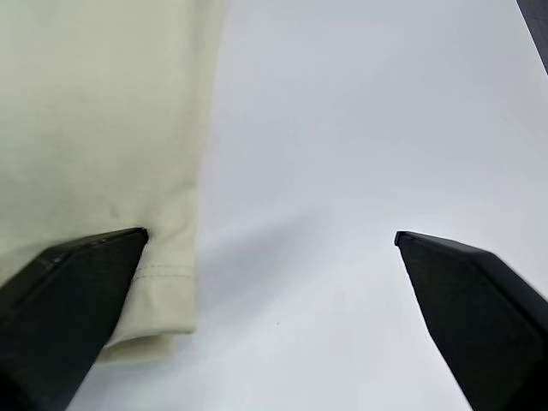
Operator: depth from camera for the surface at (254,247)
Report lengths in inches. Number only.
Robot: 4.7
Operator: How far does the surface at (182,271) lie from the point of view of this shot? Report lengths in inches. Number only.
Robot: 3.6
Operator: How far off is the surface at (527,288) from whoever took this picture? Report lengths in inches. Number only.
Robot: 2.1
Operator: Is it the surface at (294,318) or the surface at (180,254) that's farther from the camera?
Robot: surface at (294,318)
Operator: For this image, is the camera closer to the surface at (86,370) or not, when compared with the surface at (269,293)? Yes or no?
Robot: yes
